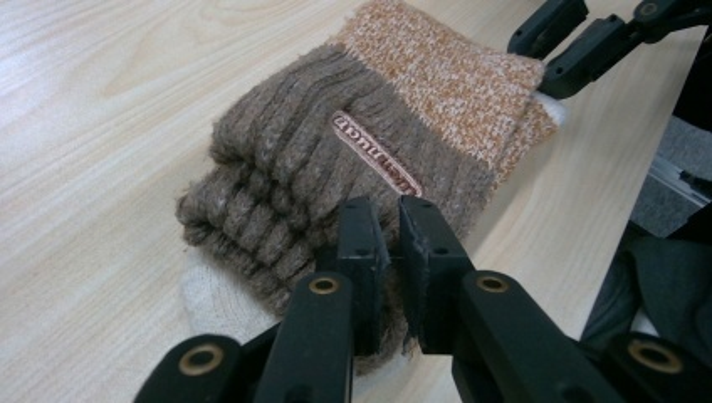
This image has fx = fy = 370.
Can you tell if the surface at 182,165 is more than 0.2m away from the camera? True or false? False
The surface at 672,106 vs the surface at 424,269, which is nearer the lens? The surface at 424,269
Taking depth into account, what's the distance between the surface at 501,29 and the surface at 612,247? About 0.167m
